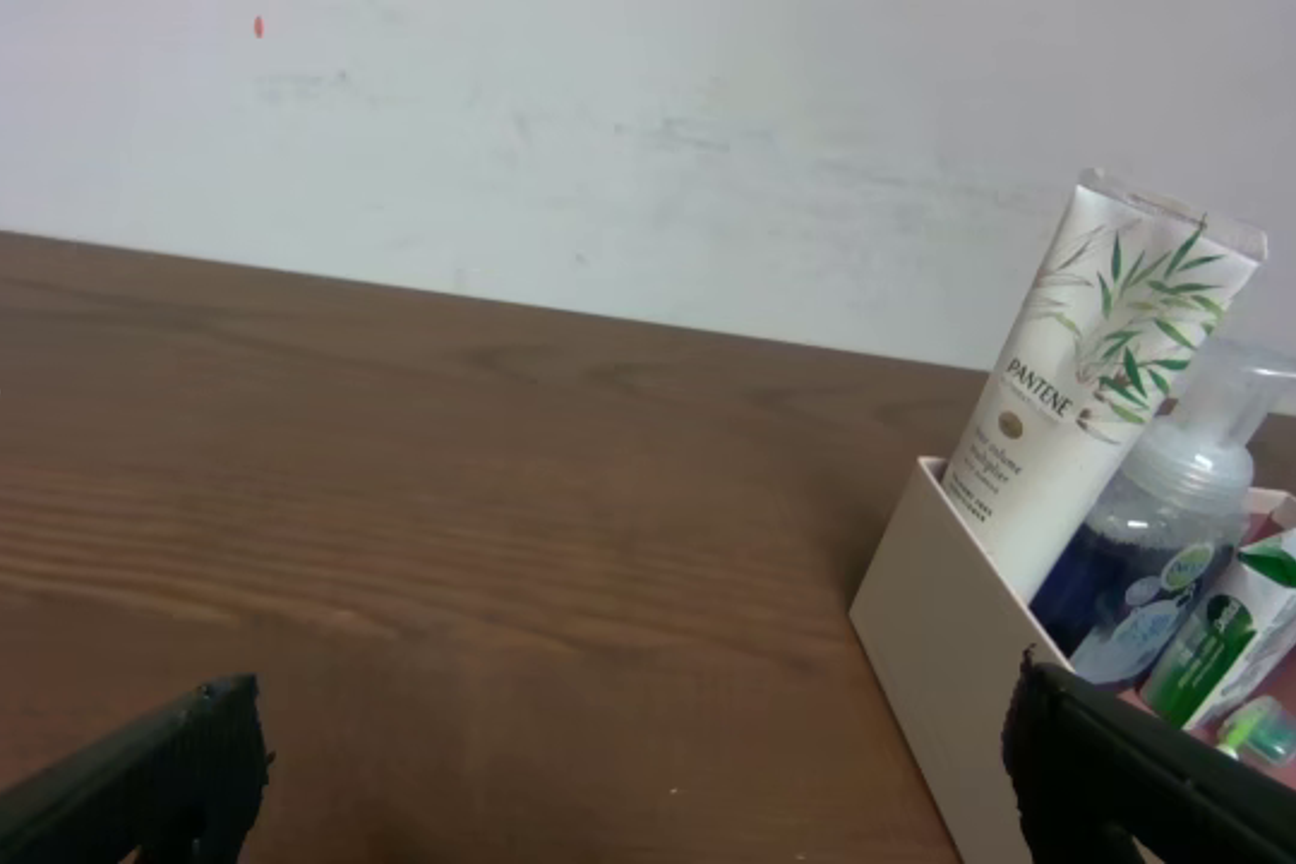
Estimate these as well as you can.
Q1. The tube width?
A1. 53 mm.

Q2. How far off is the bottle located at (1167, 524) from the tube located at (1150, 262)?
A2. 111 mm.

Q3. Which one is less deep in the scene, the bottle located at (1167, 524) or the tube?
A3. The tube.

